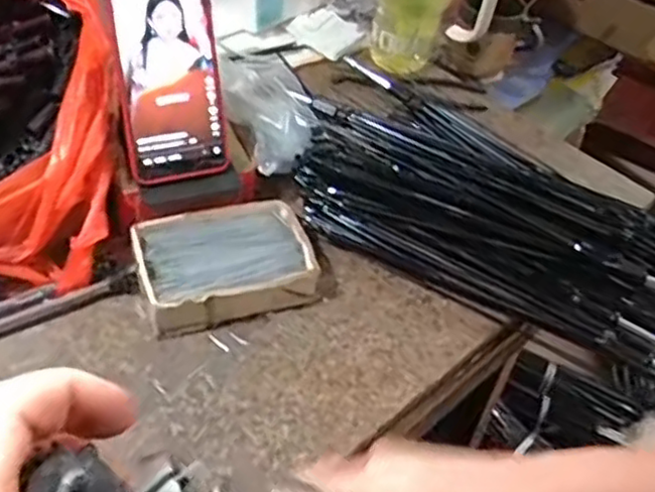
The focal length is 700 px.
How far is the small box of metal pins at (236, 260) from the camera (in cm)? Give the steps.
Edges: (139, 284), (311, 245)
Physical size ≈ 13.8 cm
Apparent size = √((311 − 139)² + (284 − 245)²) = 176 px
Depth = focal length × physical size / apparent size = 700 × 13.8 / 176 = 54.9 cm
